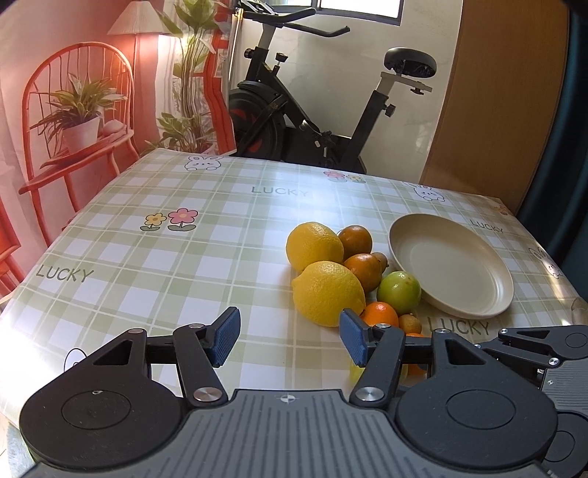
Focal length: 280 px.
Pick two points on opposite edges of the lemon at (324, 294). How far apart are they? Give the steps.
Physical span ≈ 5.7 cm
Endpoints: (297, 309), (356, 277)
Span in the image = sqrt((356 - 297)^2 + (309 - 277)^2) = 67 px
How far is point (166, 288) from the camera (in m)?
0.257
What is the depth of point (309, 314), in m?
0.225
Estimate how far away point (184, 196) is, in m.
0.394
